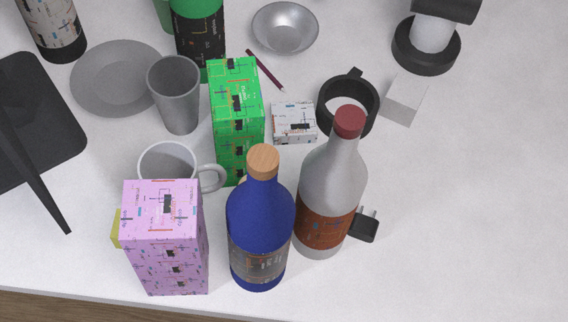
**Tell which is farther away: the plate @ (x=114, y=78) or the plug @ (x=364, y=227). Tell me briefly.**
I'd go with the plate.

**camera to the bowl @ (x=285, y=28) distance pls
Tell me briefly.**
About 38.9 in from the camera.

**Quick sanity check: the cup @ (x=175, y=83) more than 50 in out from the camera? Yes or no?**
no

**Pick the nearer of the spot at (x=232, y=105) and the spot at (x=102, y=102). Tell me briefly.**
The spot at (x=232, y=105) is the nearer one.

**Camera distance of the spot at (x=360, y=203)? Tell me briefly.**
It's roughly 33.2 in from the lens.

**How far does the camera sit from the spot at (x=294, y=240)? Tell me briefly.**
It's about 31.1 in away.

